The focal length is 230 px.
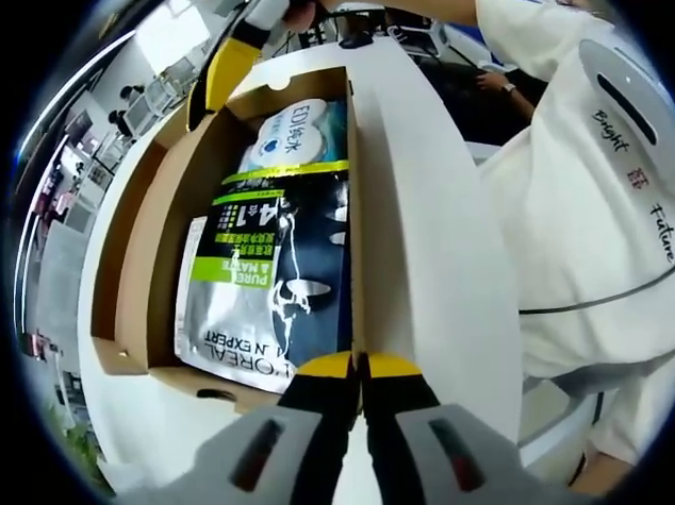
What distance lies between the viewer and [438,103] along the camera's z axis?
25.8cm

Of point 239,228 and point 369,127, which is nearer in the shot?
point 239,228

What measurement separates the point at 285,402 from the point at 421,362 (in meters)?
0.133

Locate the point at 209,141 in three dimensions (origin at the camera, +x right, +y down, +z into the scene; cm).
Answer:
(-13.9, -11.7, 18.9)

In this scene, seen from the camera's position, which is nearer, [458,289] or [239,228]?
[239,228]

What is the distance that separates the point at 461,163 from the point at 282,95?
0.718 ft

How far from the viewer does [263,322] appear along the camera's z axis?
12.6cm

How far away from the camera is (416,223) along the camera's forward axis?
200 millimetres

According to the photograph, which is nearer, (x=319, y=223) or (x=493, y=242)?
(x=319, y=223)

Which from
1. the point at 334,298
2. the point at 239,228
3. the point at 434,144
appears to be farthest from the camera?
the point at 434,144

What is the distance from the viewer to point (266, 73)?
430 mm

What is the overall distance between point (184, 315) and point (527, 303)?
0.297 meters

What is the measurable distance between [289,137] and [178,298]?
16.5 cm

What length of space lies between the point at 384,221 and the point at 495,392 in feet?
0.633

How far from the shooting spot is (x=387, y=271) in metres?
0.190

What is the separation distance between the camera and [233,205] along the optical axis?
159 millimetres

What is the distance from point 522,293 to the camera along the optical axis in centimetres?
15.8

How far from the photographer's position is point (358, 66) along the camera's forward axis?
344mm

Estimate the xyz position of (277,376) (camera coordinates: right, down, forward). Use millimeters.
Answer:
(-37, 73, 114)

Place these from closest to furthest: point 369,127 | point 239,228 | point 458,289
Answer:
1. point 239,228
2. point 458,289
3. point 369,127

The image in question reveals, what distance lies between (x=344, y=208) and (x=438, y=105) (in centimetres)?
26.4

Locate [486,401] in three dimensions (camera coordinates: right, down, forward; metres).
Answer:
(0.125, 0.129, 0.128)

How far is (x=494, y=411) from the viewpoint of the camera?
121mm
